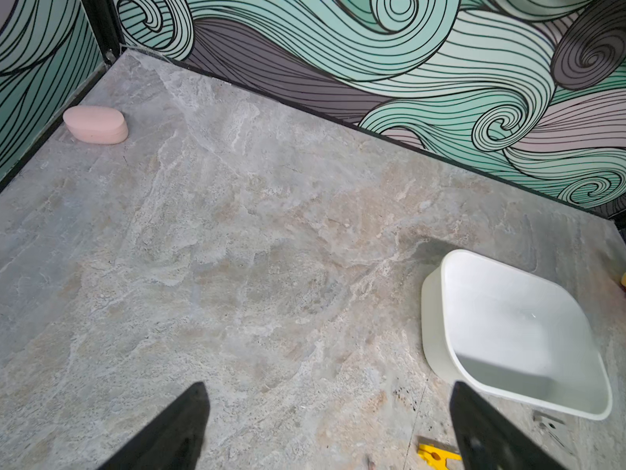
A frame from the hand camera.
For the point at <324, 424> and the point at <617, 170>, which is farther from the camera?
For the point at <324, 424> versus the point at <617, 170>, the deeper object is the point at <617, 170>.
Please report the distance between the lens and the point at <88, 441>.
The estimated depth of the point at <88, 441> from the camera is 231 millimeters.
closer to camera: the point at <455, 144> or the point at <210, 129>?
Of the point at <455, 144> and the point at <210, 129>, the camera is closer to the point at <210, 129>.
